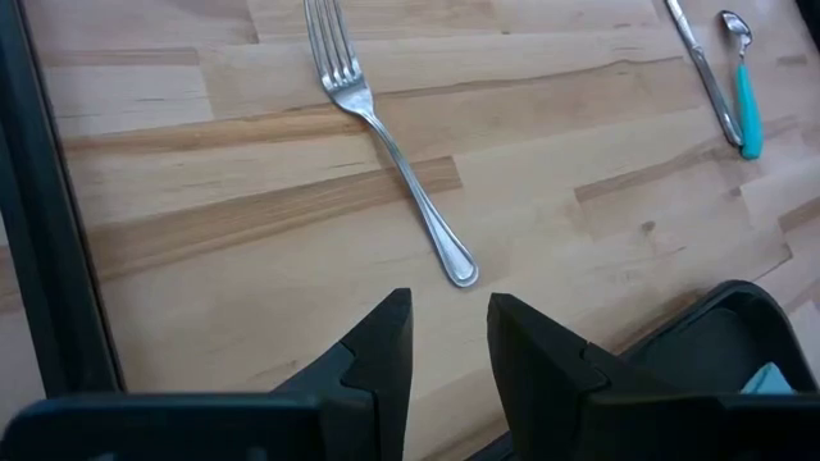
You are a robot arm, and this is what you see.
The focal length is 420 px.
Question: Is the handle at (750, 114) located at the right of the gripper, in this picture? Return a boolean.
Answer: True

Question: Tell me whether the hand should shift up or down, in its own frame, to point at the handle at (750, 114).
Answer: Up

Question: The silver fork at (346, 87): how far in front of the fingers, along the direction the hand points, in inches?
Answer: 6.4 inches

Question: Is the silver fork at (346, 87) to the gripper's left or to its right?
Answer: Left

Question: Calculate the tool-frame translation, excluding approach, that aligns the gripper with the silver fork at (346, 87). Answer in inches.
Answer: Left: 2.0 inches, up: 2.1 inches

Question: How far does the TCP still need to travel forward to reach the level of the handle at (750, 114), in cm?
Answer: 28.5 centimetres

